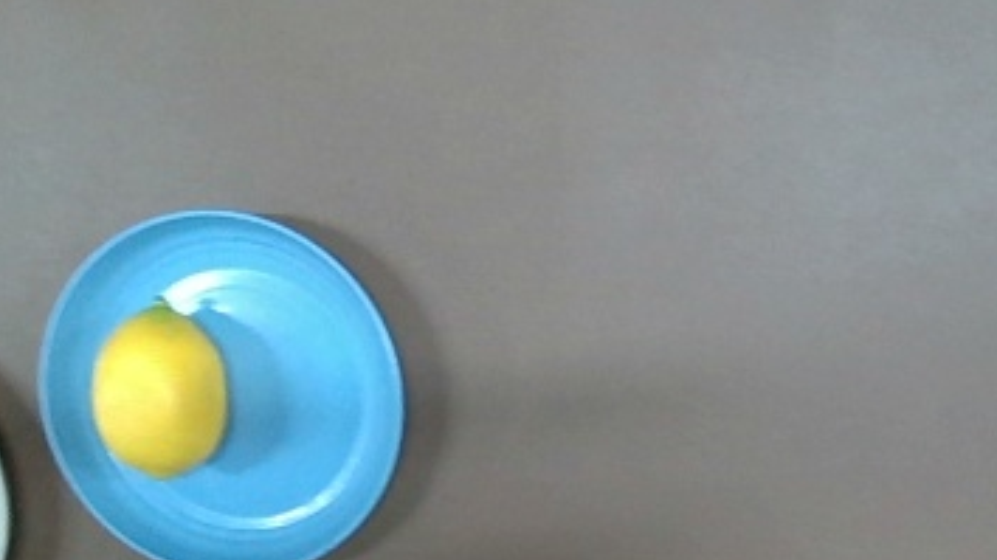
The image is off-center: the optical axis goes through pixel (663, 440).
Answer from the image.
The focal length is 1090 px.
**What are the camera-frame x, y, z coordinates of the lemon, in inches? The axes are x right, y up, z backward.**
(-9.9, 1.3, -21.3)

